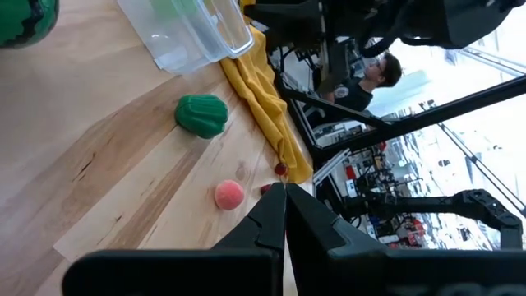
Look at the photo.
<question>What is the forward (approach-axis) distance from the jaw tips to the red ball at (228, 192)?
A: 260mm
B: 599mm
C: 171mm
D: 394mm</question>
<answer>C</answer>
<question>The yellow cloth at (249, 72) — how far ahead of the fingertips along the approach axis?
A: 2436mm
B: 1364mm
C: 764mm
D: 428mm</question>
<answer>D</answer>
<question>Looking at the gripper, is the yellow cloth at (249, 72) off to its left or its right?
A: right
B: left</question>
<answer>B</answer>
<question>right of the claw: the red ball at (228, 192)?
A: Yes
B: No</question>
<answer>B</answer>
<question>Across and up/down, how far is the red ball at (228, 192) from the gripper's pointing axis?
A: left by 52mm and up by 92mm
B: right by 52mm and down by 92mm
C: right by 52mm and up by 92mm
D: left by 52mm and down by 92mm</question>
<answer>D</answer>
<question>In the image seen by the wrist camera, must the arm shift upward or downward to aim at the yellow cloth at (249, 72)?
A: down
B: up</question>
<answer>B</answer>
